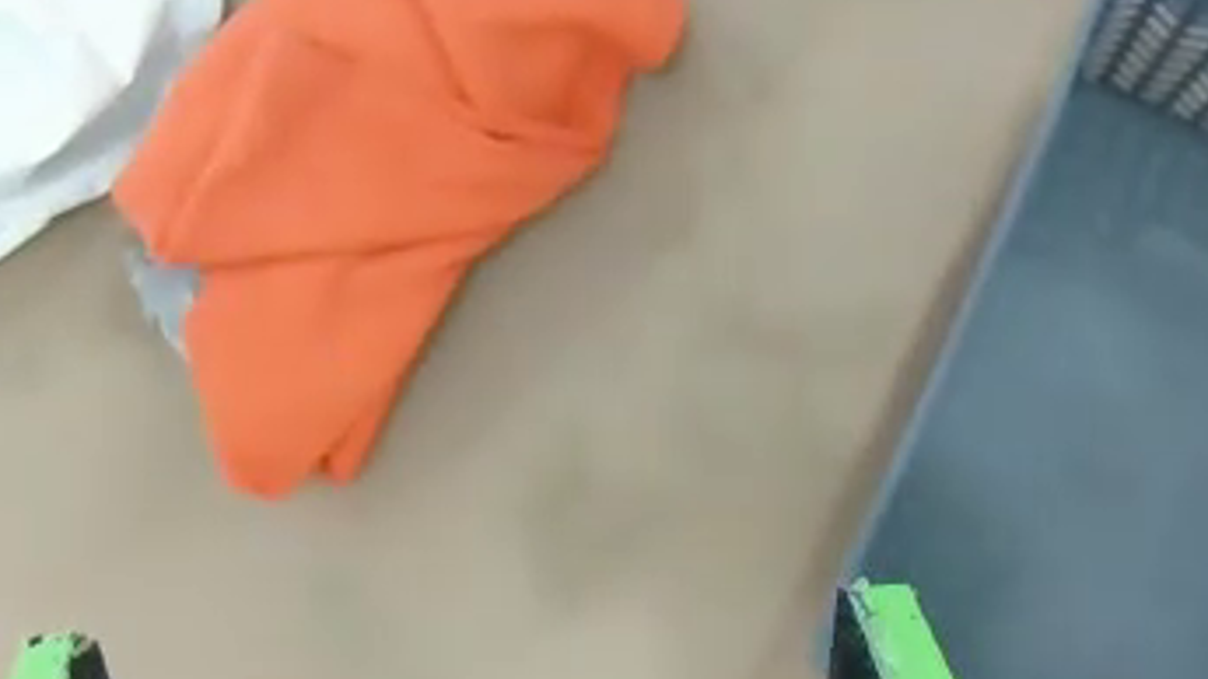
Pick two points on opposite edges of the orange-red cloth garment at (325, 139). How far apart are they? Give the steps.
True size ~ 15.6 cm
Edges: (200, 57), (490, 247)
Size in the image = sqrt((490 - 200)**2 + (247 - 57)**2) = 347 px
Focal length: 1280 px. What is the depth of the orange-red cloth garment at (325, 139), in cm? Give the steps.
Depth = focal length * true size / size in the image = 1280 * 15.6 / 347 = 57.5 cm
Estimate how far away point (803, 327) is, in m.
0.563
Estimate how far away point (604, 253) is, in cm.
58.3
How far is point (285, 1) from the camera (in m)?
0.546
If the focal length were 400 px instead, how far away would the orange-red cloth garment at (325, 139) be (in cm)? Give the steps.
Depth = focal length * true size / size in the image = 400 * 15.6 / 347 = 18.0 cm
